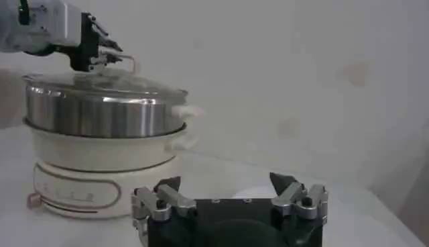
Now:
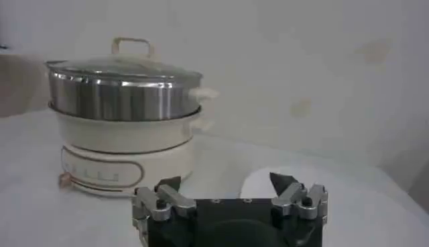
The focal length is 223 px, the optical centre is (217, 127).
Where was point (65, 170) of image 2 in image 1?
[36, 189]
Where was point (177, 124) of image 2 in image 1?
[159, 142]
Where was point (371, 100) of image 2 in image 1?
[357, 122]
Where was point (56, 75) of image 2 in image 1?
[33, 89]
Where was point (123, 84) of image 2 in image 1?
[104, 99]
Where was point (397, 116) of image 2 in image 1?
[382, 138]
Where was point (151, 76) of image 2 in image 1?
[134, 92]
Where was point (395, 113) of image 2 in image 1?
[381, 135]
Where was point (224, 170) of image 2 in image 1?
[209, 191]
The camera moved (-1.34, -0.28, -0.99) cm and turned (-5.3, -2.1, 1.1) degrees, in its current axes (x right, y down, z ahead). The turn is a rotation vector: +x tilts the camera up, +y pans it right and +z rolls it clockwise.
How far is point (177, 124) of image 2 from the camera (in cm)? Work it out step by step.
In image 1: (159, 142)
Lens distortion: small
Without the rotation = (159, 142) rotated by (5.3, 2.1, -1.1) degrees = (168, 122)
Disparity in x = 168 - 177 = -9 px, too small to triangulate
Depth ≈ 39.8 cm
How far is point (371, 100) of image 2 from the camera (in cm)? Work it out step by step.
In image 1: (357, 122)
Lens distortion: small
Without the rotation = (357, 122) rotated by (5.3, 2.1, -1.1) degrees = (369, 98)
Disparity in x = 369 - 371 = -2 px, too small to triangulate
Depth ≈ 60.5 cm
